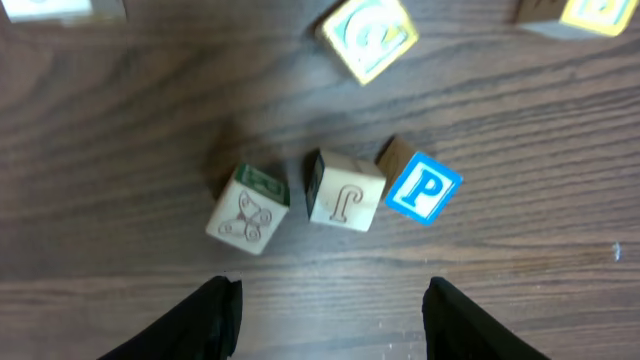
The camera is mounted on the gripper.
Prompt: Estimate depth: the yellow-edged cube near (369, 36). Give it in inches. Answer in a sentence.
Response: From the lens, the yellow-edged cube near (369, 36) is about 5.1 inches away.

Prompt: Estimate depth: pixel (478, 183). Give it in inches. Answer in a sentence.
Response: From the lens, pixel (478, 183) is about 7.6 inches away.

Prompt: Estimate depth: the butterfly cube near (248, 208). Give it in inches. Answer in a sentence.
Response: From the lens, the butterfly cube near (248, 208) is about 5.9 inches away.

